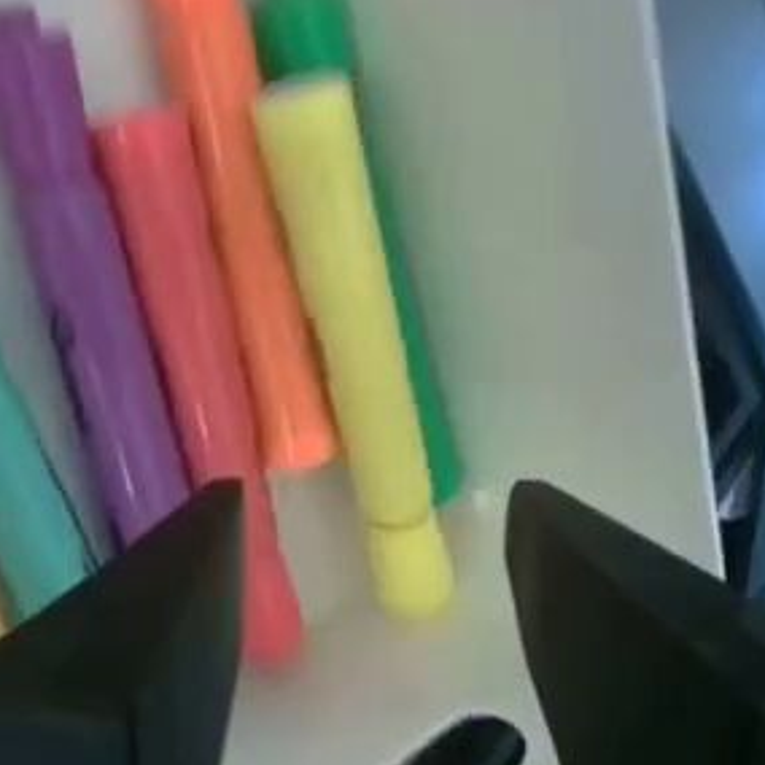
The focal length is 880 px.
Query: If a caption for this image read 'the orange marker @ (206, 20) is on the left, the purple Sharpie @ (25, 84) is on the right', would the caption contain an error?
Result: yes
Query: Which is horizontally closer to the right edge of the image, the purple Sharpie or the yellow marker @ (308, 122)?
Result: the yellow marker
